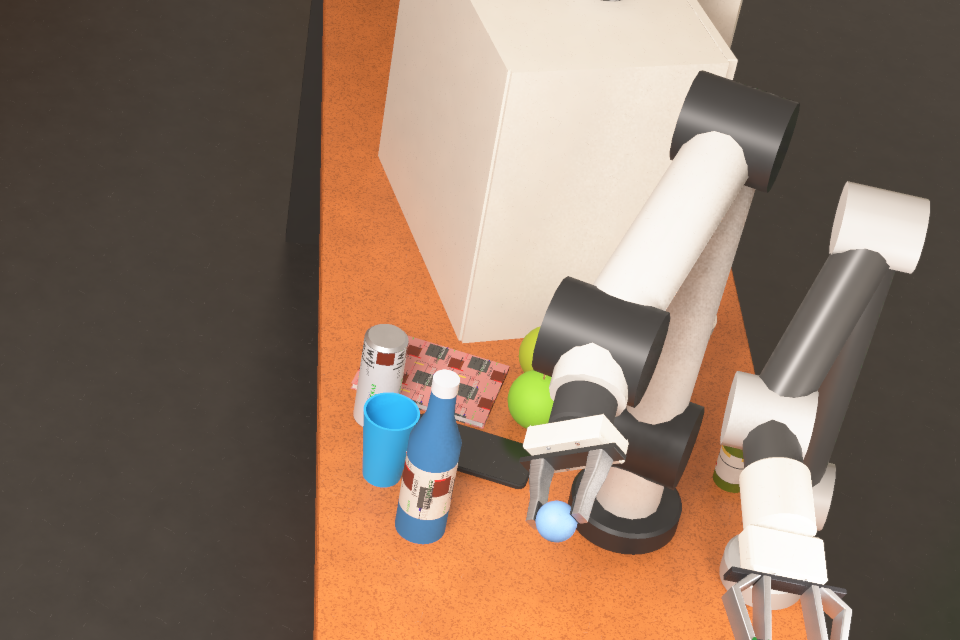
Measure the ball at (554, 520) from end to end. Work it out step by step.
True size ~ 4.0 cm
Edges: (548, 502), (562, 541)
Apparent size = sqrt((562 - 548)**2 + (541 - 502)**2) = 41 px
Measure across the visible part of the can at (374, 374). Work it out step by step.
True size ~ 5.3 cm
Edges: (359, 372), (402, 379)
Apparent size = sqrt((402 - 359)**2 + (379 - 372)**2) = 44 px
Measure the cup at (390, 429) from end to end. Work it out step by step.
True size ~ 11.1 cm
Edges: (390, 486), (391, 393)
Apparent size = sqrt((391 - 390)**2 + (486 - 393)**2) = 93 px
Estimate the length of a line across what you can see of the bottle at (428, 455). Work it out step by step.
True size ~ 5.9 cm
Edges: (406, 452), (457, 461)
Apparent size = sqrt((457 - 406)**2 + (461 - 452)**2) = 52 px
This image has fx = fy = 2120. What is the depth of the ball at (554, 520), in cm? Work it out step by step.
Depth = focal length * true size / apparent size = 2120 * 4.0 / 41 = 206.8 cm
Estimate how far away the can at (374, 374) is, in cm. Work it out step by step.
Depth = focal length * true size / apparent size = 2120 * 5.3 / 44 = 255.4 cm
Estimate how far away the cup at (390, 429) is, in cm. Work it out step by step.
Depth = focal length * true size / apparent size = 2120 * 11.1 / 93 = 253.0 cm
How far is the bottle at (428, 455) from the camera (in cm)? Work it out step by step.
Depth = focal length * true size / apparent size = 2120 * 5.9 / 52 = 240.5 cm
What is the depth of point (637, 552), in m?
2.494
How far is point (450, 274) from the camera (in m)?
2.767
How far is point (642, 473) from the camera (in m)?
2.434
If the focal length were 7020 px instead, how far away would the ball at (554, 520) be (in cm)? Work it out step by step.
Depth = focal length * true size / apparent size = 7020 * 4.0 / 41 = 684.9 cm
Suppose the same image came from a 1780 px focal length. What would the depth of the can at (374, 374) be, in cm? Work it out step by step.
Depth = focal length * true size / apparent size = 1780 * 5.3 / 44 = 214.4 cm
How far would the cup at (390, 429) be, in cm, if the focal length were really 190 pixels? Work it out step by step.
Depth = focal length * true size / apparent size = 190 * 11.1 / 93 = 22.7 cm
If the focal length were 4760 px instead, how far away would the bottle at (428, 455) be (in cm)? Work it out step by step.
Depth = focal length * true size / apparent size = 4760 * 5.9 / 52 = 540.1 cm
